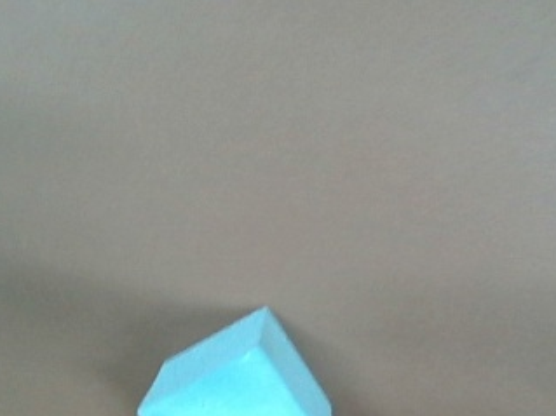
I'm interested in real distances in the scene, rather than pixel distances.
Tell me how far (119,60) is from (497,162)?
0.175 m

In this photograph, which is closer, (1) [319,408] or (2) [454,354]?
(1) [319,408]

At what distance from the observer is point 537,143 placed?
12.09 inches

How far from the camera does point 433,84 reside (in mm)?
306

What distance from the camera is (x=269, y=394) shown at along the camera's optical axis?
0.270 metres

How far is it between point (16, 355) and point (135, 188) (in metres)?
0.102

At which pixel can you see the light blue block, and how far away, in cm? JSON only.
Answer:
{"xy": [236, 411], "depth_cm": 27.2}

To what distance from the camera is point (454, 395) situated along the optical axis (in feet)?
1.067

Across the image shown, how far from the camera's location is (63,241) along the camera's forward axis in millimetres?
324

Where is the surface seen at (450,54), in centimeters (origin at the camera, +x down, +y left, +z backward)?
(-6.8, -7.7, -30.4)

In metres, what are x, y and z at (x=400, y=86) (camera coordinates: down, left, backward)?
(-0.054, -0.055, -0.307)

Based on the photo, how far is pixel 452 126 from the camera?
30.8 cm

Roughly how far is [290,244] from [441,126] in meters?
0.089

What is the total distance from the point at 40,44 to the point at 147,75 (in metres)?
0.047

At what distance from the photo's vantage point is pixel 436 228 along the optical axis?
1.032 ft

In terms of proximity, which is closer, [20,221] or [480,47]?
[480,47]

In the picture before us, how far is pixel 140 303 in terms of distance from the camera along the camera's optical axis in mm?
327
